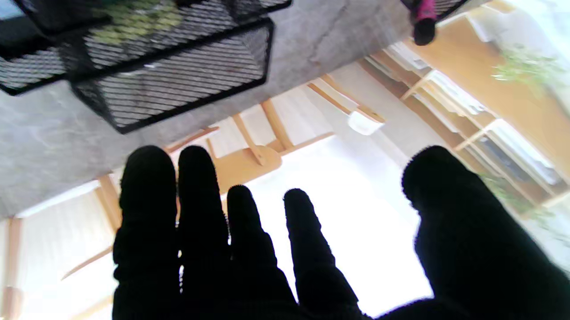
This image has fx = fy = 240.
Query: Please estimate how far the surface at x=55, y=159 lies from the surface at x=93, y=161. I need it in cm.
Result: 4.3 cm
Query: Determine whether the surface at x=302, y=74 is positioned farther from the camera than the surface at x=93, y=161. Yes or no?
Result: Yes
Query: For this image, determine the depth of the surface at x=55, y=159. I need it in cm.
Result: 28.1 cm
Query: Work out how far the surface at x=505, y=93 is from the camera's viewpoint. I need it in cm.
Result: 40.4 cm
Query: Let me know the depth of the surface at x=228, y=180. I need it in cm.
Result: 33.8 cm
